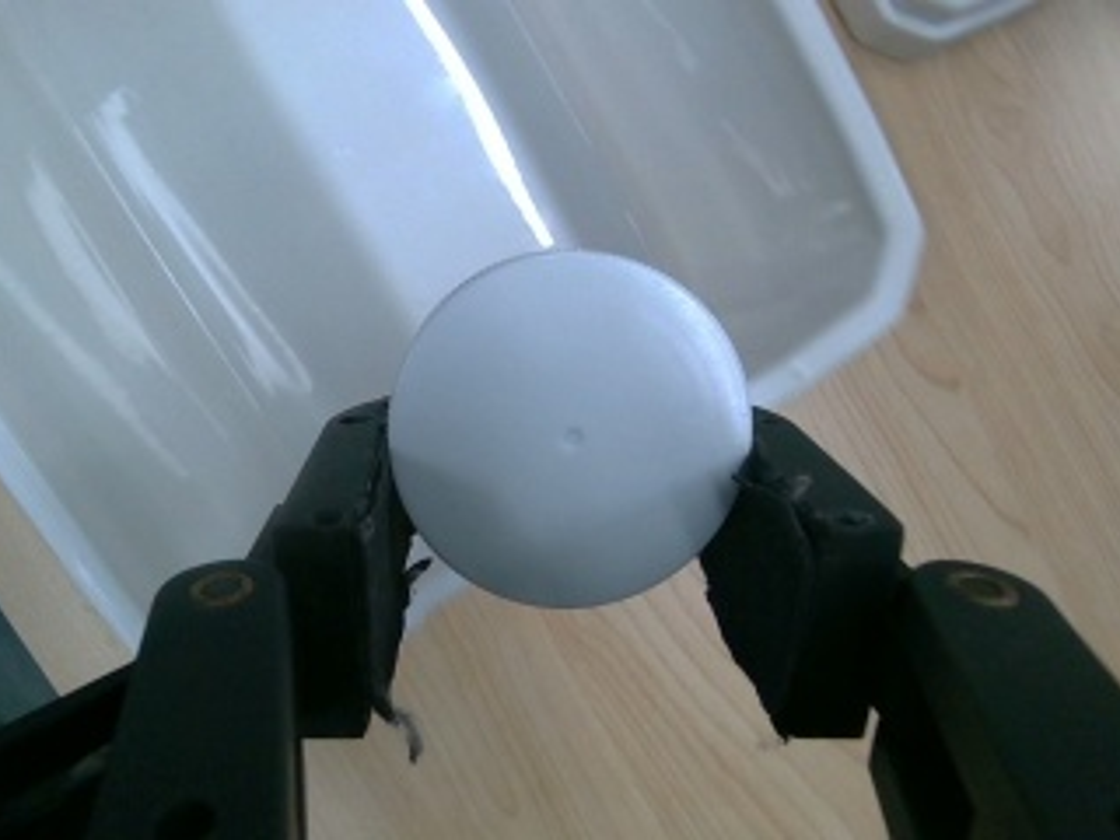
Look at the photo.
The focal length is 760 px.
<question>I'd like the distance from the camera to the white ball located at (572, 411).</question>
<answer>0.087 m</answer>
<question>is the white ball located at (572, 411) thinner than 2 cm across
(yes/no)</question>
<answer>no</answer>
